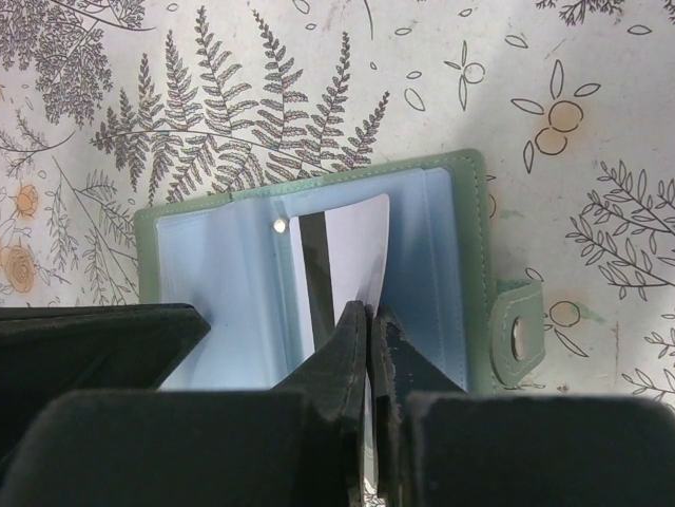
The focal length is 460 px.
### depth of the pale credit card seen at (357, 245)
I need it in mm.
Looks like 155 mm.

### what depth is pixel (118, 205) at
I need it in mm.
About 227 mm from the camera.

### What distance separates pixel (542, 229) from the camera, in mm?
134 mm, roughly.

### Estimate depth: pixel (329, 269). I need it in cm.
That's 16.4 cm.

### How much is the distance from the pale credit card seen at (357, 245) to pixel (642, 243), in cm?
They're about 8.6 cm apart.

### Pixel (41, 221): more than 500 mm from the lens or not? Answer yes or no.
No

